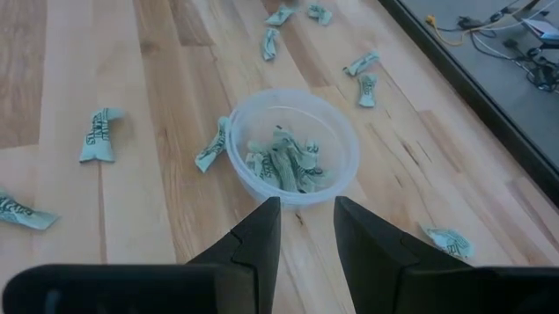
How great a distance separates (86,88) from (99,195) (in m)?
0.118

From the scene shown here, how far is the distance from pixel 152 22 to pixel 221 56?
0.096 metres

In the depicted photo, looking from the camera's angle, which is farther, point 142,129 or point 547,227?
point 547,227

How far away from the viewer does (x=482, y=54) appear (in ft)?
7.481

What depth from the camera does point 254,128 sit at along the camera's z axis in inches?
10.14

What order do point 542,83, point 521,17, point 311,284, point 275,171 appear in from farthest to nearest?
point 521,17 > point 542,83 > point 275,171 > point 311,284

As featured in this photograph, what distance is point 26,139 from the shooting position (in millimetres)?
231

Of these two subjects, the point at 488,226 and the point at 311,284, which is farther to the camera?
the point at 488,226

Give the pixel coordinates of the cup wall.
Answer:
(238,149)

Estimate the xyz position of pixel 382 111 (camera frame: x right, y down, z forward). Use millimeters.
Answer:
(125, -55, 344)

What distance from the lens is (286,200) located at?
194 millimetres

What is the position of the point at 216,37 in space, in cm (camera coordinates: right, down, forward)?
(-7.8, -14.9, 35.4)

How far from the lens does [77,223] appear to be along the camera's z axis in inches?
8.07

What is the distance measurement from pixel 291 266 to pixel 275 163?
8.6 centimetres

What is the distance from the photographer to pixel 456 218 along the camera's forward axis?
279 millimetres

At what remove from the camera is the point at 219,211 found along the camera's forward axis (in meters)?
0.233

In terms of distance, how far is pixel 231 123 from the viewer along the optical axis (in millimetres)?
217

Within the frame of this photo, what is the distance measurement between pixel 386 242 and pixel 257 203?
0.594 ft
